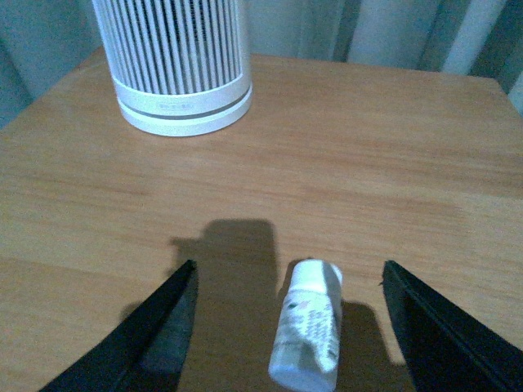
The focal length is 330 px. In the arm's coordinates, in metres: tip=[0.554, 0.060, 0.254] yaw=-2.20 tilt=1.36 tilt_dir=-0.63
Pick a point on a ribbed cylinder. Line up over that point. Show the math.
Ribbed cylinder: pixel (176, 66)
Spot straight below the gripper: (280, 336)
Error right in the picture ≈ -0.072 m
Error up in the picture ≈ 0.182 m
Picture right, in the arm's axes = (cos(yaw), sin(yaw)) = (cos(-2.20), sin(-2.20)) = (-0.589, -0.808)
Picture up, in the arm's axes = (-sin(yaw), cos(yaw)) = (0.808, -0.589)
Move = error right × picture right + error up × picture up = -0.072 × (-0.589, -0.808) + 0.182 × (0.808, -0.589) = (0.189, -0.049) m
Goal = tip + move = (0.554, 0.060) + (0.189, -0.049) = (0.743, 0.011) m
Length of the move = √(0.189² + (-0.049)²) = 0.195 m
Lined up before moving (within 0.02 m)? 0.195 ≥ 0.02, so no
